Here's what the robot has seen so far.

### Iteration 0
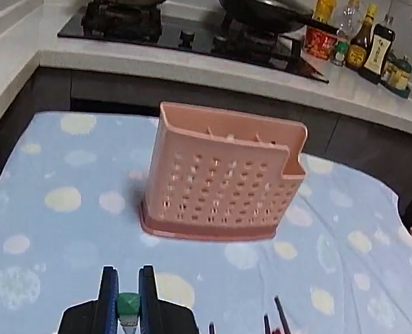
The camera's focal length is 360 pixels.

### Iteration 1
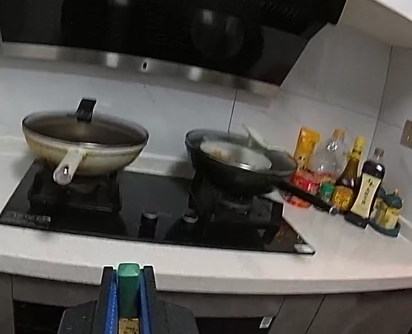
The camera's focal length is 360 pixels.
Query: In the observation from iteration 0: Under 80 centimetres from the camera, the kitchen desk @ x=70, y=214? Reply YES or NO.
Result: YES.
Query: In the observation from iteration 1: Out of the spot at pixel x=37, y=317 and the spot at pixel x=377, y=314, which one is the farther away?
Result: The spot at pixel x=377, y=314.
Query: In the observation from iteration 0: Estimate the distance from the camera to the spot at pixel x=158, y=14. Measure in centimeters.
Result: 100.0 centimetres.
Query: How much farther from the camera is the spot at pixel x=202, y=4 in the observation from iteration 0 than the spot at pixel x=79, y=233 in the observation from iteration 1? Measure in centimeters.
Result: 56.4 centimetres.
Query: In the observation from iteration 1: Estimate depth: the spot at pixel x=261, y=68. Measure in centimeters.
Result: 108.5 centimetres.
